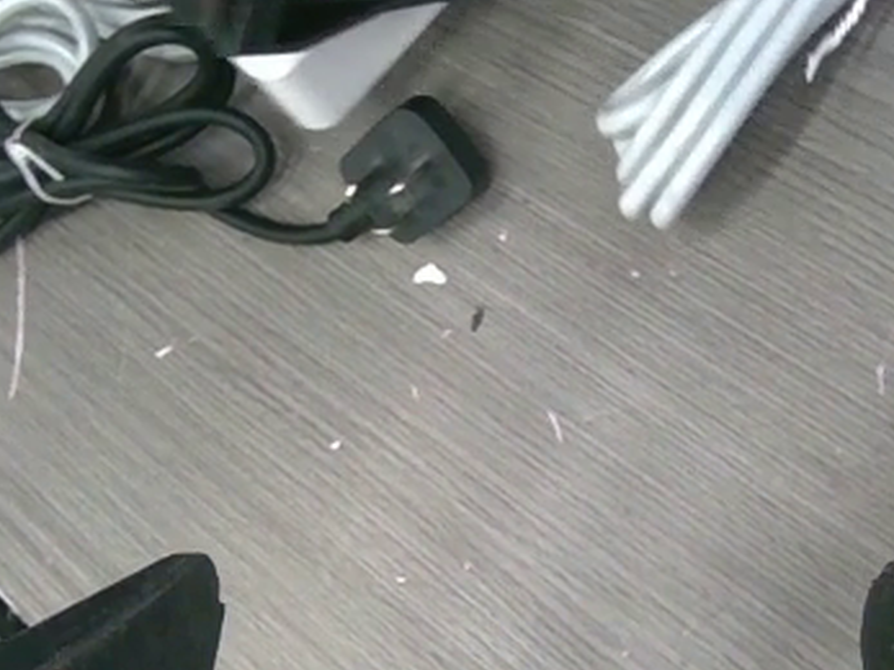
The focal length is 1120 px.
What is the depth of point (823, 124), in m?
0.311
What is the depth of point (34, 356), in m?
0.412
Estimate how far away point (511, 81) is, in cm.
34.6
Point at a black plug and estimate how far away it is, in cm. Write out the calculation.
Location: (410, 166)
Endpoints: (358, 211), (465, 131)
Size in the image = √((465 − 358)² + (211 − 131)²) = 134 px
Actual size ≈ 4.1 cm
Distance from the camera = focal length × actual size / size in the image = 1120 × 4.1 / 134 = 34.3 cm
